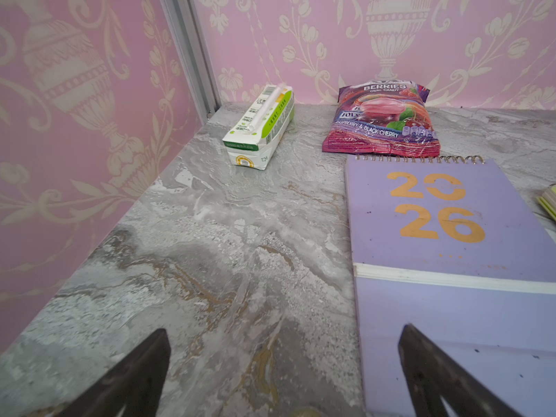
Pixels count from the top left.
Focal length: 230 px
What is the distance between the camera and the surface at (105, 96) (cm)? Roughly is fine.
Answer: about 29 centimetres
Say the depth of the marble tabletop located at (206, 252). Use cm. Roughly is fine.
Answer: about 22 centimetres
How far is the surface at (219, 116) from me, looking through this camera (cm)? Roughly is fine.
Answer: about 40 centimetres
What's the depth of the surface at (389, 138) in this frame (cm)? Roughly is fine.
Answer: about 27 centimetres
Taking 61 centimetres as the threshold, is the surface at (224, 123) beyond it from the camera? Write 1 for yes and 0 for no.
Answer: 0
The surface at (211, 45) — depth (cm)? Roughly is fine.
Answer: about 41 centimetres
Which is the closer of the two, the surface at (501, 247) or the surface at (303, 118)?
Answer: the surface at (501, 247)
